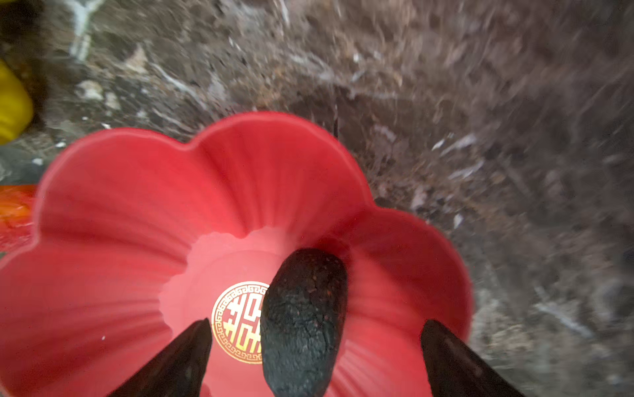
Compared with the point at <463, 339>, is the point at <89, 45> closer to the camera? no
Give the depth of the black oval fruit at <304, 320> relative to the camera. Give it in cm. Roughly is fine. About 11 cm.
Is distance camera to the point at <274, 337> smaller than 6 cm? no
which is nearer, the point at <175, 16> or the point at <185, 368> Pretty sure it's the point at <185, 368>.
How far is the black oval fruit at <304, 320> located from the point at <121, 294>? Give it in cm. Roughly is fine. Close to 12 cm.
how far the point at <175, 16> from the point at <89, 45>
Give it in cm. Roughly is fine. ~6 cm
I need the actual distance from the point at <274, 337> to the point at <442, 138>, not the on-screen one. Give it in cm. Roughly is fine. That's roughly 15 cm.
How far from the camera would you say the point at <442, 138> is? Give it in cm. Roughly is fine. It's about 14 cm away.
